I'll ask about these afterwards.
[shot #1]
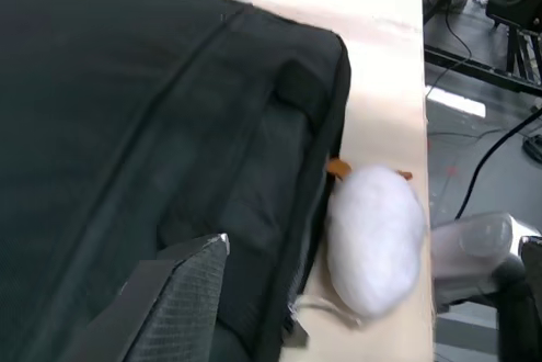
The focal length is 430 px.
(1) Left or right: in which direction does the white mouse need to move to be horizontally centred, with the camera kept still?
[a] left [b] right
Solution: [a] left
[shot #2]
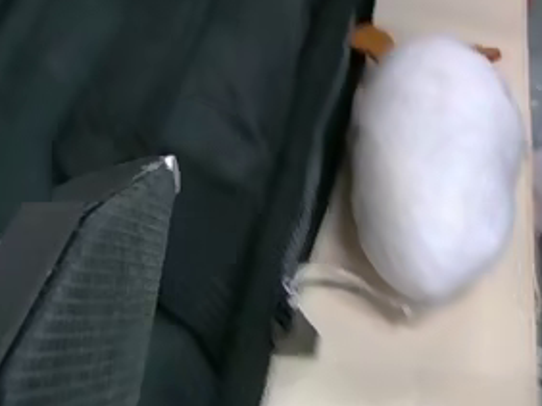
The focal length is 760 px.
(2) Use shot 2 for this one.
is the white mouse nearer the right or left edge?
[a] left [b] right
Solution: [b] right
